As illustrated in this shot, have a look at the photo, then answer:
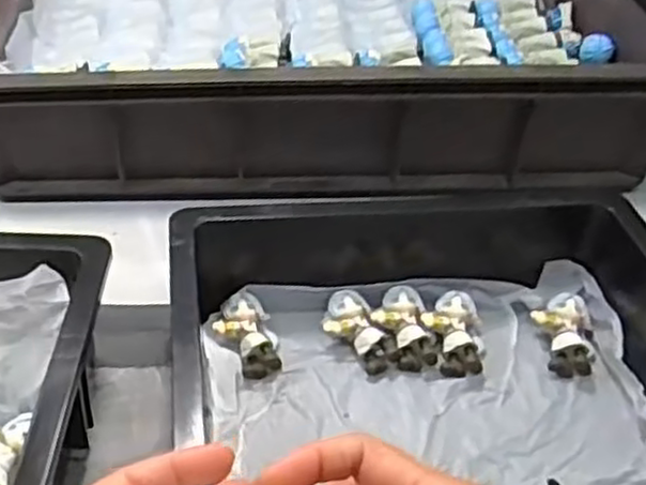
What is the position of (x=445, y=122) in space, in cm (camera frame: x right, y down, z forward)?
(9.6, -9.6, 62.3)

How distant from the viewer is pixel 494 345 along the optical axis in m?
0.54

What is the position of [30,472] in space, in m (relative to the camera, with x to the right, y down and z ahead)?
(-0.136, 0.107, 0.337)

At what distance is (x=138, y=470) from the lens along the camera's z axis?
27.4 cm

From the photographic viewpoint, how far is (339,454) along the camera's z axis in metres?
0.29

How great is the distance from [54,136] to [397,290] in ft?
0.98

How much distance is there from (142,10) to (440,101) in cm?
34.1

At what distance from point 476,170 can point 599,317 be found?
17.0 centimetres

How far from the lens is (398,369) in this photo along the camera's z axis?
51.5cm

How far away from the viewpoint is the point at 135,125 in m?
0.60

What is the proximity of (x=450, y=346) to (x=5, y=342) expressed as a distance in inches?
11.55

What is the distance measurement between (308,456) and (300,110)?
1.236 feet

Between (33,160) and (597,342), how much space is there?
1.464 ft

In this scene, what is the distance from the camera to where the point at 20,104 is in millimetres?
571

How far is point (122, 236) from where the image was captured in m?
0.61

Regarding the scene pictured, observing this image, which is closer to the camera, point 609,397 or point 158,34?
point 609,397

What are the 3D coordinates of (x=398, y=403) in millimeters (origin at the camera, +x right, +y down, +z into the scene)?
(47, 103, 498)

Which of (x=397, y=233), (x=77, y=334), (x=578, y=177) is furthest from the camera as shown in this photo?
(x=578, y=177)

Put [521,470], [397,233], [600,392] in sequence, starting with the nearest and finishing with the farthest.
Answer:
[521,470], [600,392], [397,233]

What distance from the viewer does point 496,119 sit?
62.2 centimetres

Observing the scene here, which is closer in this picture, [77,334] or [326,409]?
[77,334]

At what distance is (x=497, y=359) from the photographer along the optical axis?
53.2cm
